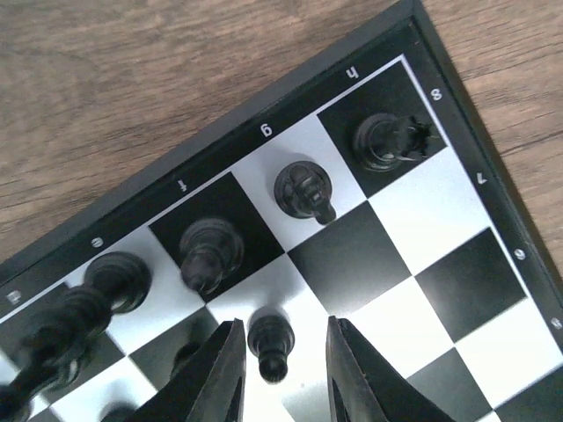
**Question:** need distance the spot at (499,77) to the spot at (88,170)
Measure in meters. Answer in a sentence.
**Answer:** The vector from the spot at (499,77) to the spot at (88,170) has a length of 0.153 m.

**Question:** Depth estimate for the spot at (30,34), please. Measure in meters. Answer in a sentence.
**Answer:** The spot at (30,34) lies at roughly 0.112 m from the camera.

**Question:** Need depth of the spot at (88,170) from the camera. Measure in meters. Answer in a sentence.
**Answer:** The spot at (88,170) lies at roughly 0.120 m from the camera.

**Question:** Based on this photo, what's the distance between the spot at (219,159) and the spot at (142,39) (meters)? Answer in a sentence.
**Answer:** The actual distance between the spot at (219,159) and the spot at (142,39) is close to 0.051 m.

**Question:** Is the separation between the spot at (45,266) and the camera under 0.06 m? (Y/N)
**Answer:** N

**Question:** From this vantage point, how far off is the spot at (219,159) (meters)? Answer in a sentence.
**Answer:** Looking through the camera, the spot at (219,159) is about 0.106 m away.

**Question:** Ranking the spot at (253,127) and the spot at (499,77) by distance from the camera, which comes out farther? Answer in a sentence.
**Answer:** From the camera's viewpoint, the farther of the spot at (253,127) and the spot at (499,77) is the spot at (499,77).

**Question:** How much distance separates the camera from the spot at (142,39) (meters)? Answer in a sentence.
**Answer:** The range from the camera to the spot at (142,39) is 0.115 m.

